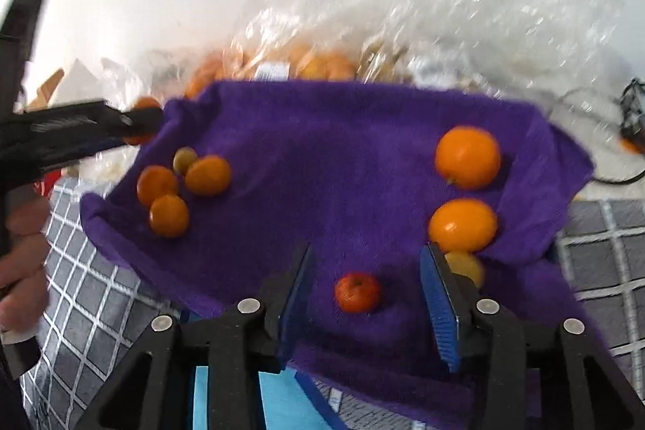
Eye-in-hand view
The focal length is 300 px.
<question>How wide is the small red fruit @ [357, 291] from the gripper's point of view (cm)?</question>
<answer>2.3</answer>
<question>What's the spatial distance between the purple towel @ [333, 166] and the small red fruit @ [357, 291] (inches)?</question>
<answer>4.3</answer>
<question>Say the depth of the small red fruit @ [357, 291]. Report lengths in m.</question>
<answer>0.139</answer>
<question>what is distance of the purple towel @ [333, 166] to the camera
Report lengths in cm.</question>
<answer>22.5</answer>
